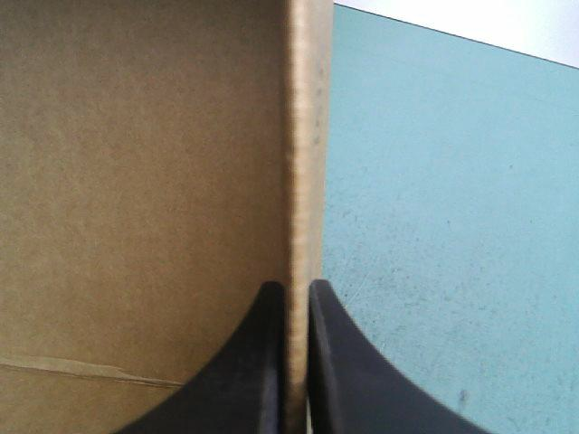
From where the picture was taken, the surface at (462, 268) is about 397 mm away.
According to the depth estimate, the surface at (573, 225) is 414 mm from the camera.
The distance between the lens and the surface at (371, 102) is 460 mm.
